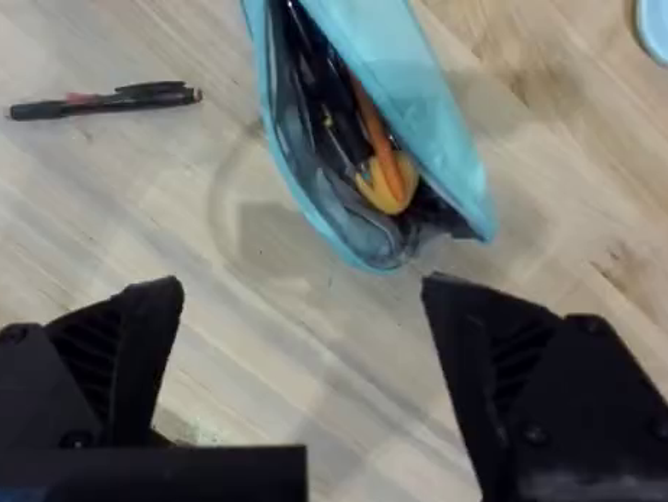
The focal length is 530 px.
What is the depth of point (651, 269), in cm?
38.4
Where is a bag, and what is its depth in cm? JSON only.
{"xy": [409, 87], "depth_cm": 28.2}
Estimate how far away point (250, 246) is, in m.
0.393
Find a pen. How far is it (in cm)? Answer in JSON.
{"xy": [104, 100], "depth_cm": 35.7}
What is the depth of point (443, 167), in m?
0.284
